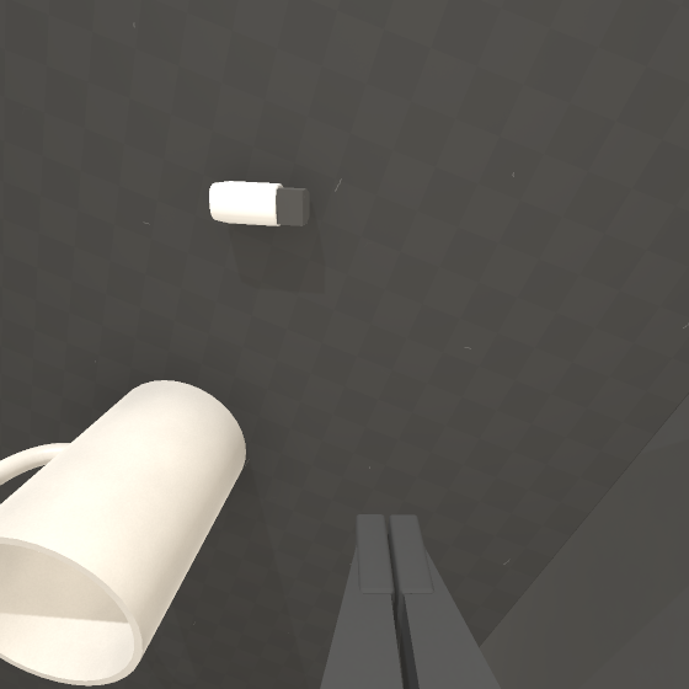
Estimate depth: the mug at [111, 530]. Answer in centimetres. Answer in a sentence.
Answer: That's 15.6 cm.
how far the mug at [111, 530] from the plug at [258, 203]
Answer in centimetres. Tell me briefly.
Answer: Roughly 13.0 cm in a straight line.
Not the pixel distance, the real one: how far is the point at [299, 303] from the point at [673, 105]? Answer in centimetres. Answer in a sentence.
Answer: It comes to 15.8 cm.
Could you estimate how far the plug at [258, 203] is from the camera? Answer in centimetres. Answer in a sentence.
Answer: The camera is 17.7 cm from the plug at [258, 203].
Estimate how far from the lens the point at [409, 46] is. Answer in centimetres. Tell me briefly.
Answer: Somewhere near 16.2 cm.
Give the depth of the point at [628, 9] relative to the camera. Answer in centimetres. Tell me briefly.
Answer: Looks like 15.0 cm.
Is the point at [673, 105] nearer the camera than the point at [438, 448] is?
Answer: yes
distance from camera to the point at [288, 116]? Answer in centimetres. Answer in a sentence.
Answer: The point at [288, 116] sits about 17.7 cm away.
